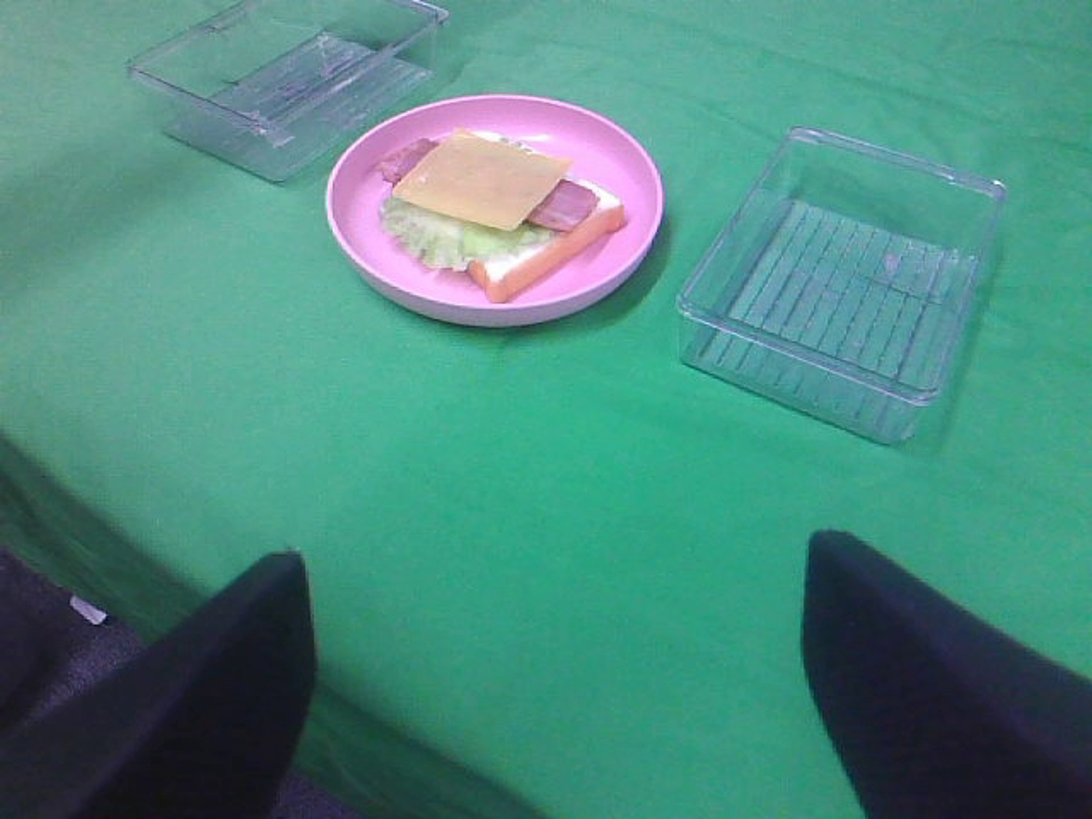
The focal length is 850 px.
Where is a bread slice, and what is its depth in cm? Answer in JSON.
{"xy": [502, 277], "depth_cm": 48.4}
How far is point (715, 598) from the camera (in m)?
0.380
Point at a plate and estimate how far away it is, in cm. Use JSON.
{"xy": [608, 157], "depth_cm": 57.0}
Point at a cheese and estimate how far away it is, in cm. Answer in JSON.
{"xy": [480, 180], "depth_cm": 52.3}
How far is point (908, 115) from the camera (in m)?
0.640
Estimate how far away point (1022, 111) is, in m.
0.645
